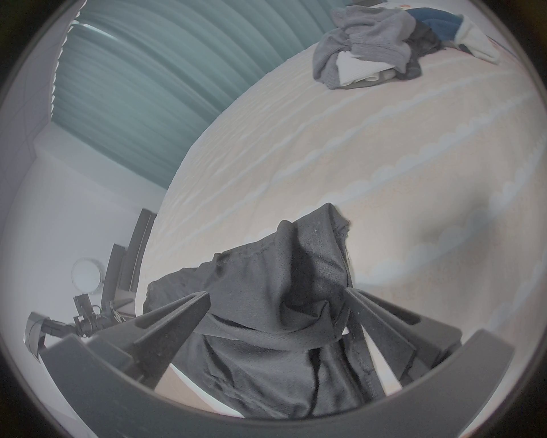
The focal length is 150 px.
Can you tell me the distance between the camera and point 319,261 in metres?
0.121

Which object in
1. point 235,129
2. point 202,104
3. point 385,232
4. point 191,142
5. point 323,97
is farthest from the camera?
point 191,142

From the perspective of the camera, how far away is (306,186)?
0.547 feet

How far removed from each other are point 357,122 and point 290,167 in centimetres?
10.9

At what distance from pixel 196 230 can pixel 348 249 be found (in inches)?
12.38

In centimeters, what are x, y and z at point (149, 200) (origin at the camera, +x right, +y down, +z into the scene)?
(-195.7, -28.4, 190.6)

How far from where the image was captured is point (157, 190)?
2.036m

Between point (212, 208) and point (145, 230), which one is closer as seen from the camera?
point (212, 208)

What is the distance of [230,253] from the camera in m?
0.195

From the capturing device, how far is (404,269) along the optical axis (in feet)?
0.270

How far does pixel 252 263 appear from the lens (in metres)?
0.152

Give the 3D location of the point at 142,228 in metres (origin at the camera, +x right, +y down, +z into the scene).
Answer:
(-1.916, 0.142, 1.734)

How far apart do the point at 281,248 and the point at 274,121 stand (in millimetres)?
293

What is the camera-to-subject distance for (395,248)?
0.092m

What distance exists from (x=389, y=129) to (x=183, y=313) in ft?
0.785

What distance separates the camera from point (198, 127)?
4.428ft

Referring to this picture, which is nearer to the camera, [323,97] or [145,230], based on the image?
[323,97]

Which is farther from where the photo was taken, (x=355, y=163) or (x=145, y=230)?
(x=145, y=230)

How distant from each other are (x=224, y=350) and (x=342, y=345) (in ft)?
0.405

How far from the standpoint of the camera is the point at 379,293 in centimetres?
8.7

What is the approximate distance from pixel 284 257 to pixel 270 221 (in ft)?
0.221

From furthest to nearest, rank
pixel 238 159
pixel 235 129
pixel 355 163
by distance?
1. pixel 235 129
2. pixel 238 159
3. pixel 355 163

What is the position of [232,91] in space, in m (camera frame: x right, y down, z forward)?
(-0.365, -1.159, 1.059)
